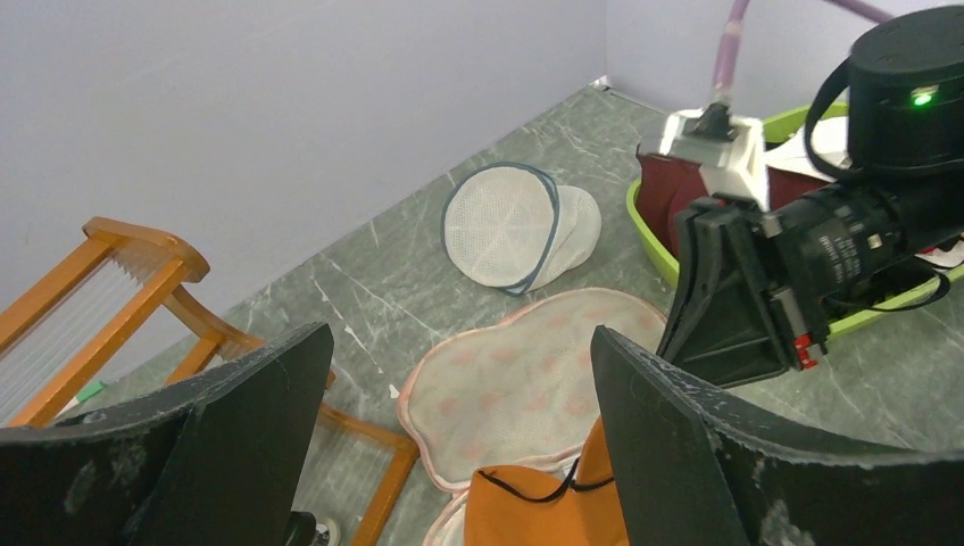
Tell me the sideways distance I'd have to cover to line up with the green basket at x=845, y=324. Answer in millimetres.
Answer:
It's 331 millimetres to the right.
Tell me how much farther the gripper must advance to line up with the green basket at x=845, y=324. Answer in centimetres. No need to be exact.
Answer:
Approximately 16 centimetres.
